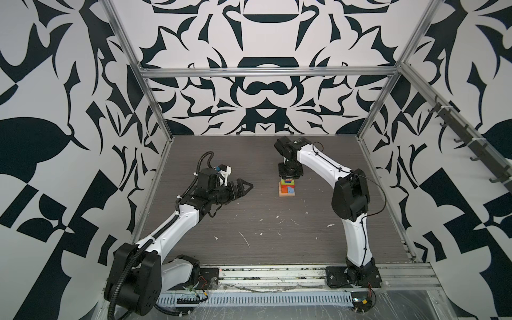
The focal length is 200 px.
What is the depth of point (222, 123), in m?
1.217
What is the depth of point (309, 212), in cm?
92.6
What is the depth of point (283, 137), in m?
0.803
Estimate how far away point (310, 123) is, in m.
1.224
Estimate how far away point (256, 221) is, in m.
0.899
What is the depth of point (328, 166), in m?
0.604
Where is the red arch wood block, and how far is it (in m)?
(284, 188), 0.971 m
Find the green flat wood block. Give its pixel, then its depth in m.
(283, 182), 0.941 m
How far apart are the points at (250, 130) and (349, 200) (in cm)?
82.2
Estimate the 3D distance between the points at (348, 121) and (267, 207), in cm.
72.2
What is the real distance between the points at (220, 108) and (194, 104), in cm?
14.2
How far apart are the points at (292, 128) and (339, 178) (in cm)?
72.6
